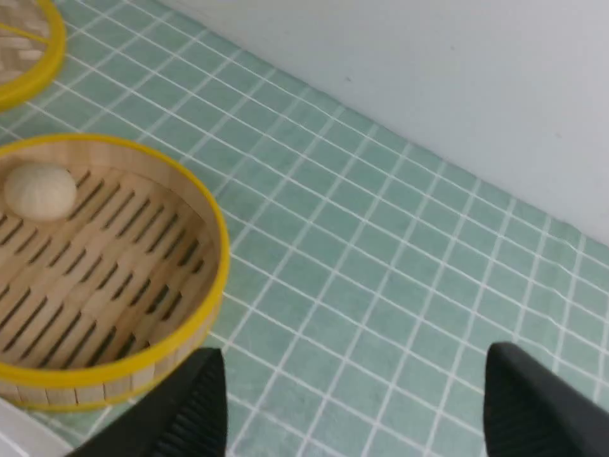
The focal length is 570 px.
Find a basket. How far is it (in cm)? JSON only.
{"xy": [70, 374], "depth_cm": 37.8}
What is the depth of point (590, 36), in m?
0.527
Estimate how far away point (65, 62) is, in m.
0.619
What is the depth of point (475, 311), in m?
0.586
